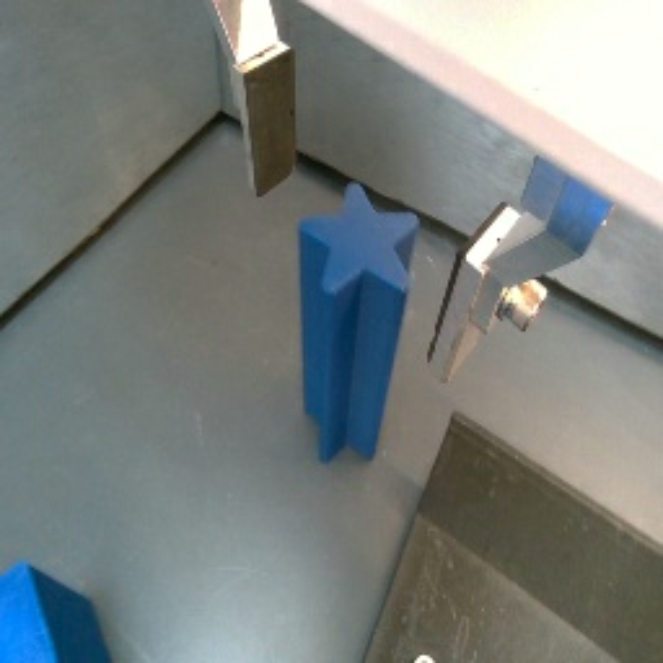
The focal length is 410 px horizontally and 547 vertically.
Which object, the spot at column 216, row 622 or the spot at column 449, row 234, has more distance to the camera?
[A] the spot at column 449, row 234 [B] the spot at column 216, row 622
=> [A] the spot at column 449, row 234
What's the camera depth reading for the spot at column 135, row 519?
[A] 27 cm [B] 19 cm
=> [B] 19 cm
which is deeper the spot at column 617, row 444 or the spot at column 185, row 558
[A] the spot at column 617, row 444 [B] the spot at column 185, row 558
=> [A] the spot at column 617, row 444
Not the pixel distance, the real one: how far is the spot at column 177, row 182 from the spot at column 135, row 519?
[A] 33 cm [B] 20 cm
=> [B] 20 cm
Which is the more distant of the spot at column 177, row 182 and the spot at column 322, row 586?
[A] the spot at column 177, row 182 [B] the spot at column 322, row 586
=> [A] the spot at column 177, row 182
